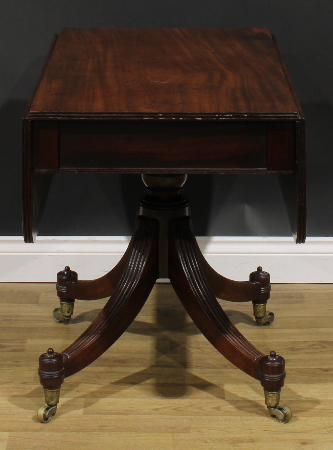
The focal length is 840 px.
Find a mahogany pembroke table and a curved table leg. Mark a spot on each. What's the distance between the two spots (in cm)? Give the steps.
Mahogany pembroke table: at (163, 144), depth ≈ 147.5 cm
Curved table leg: at (106, 318), depth ≈ 177.2 cm
Offset in the image plane ≈ 35.9 cm
Depth offset = 177.2 - 147.5 = 29.7 cm
Distance = √(offset in the image plane² + depth offset²) = √(35.9² + 29.7²) = 46.6 cm
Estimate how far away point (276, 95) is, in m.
1.493
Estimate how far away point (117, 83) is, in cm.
152.6
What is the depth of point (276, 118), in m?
1.446
